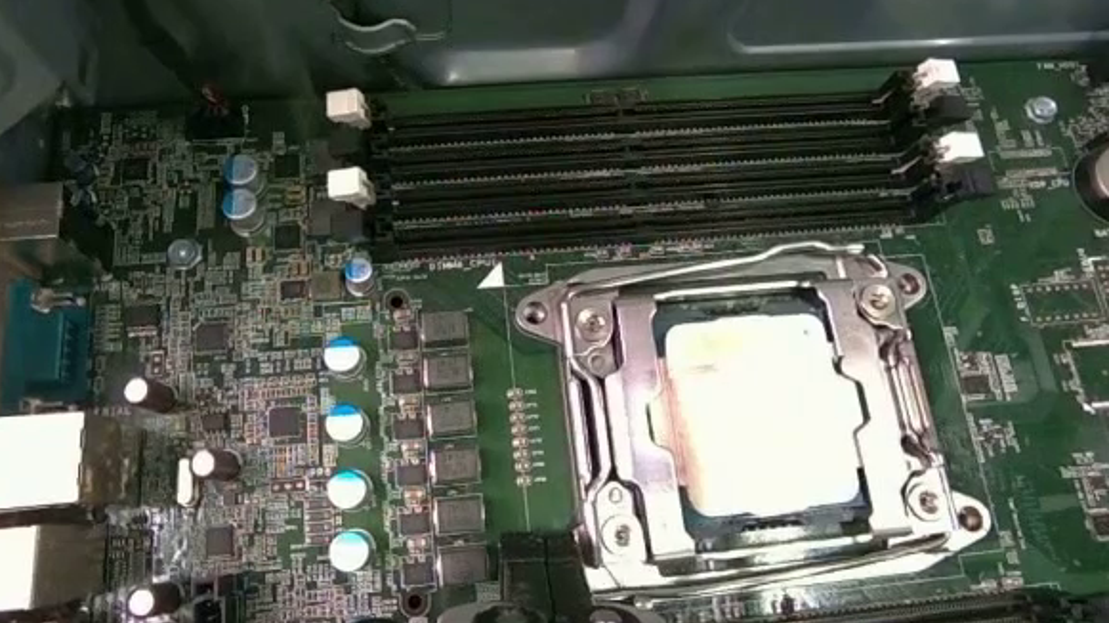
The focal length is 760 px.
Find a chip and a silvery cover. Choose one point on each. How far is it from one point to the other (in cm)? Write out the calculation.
Chip: pixel (747, 413), depth ≈ 16.8 cm
Silvery cover: pixel (758, 304), depth ≈ 18.2 cm
Difference in the image plane ≈ 2.5 cm
Depth difference = 18.2 - 16.8 = 1.4 cm
Total distance = √(difference in the image plane² + depth difference²) = √(2.5² + 1.4²) = 2.9 cm
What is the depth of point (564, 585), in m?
0.129
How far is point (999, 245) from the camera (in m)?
0.193
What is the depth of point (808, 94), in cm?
20.0
